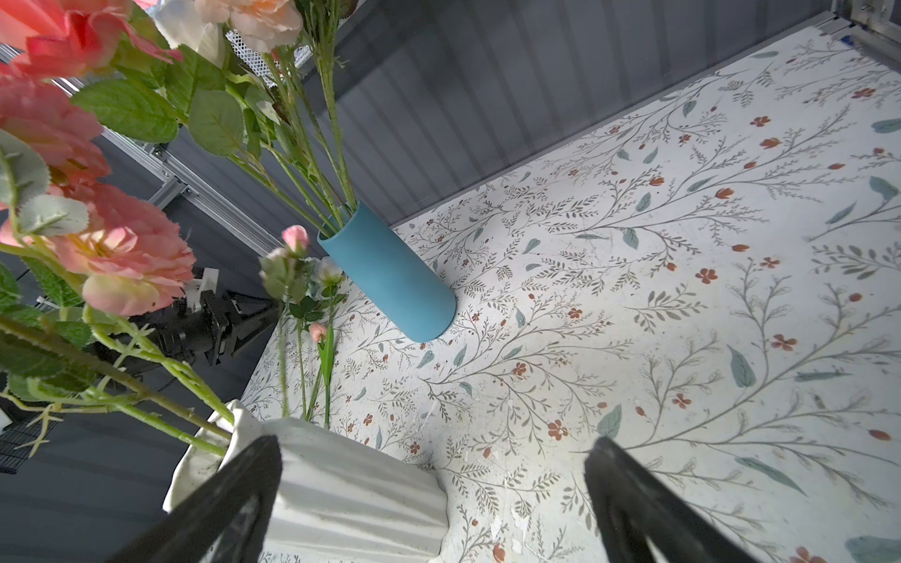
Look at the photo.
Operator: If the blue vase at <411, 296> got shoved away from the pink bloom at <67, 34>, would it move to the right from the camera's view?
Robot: yes
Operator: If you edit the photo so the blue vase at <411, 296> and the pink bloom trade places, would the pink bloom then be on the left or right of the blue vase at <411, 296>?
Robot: right
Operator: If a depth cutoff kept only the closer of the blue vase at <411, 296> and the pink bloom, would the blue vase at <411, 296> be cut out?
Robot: yes
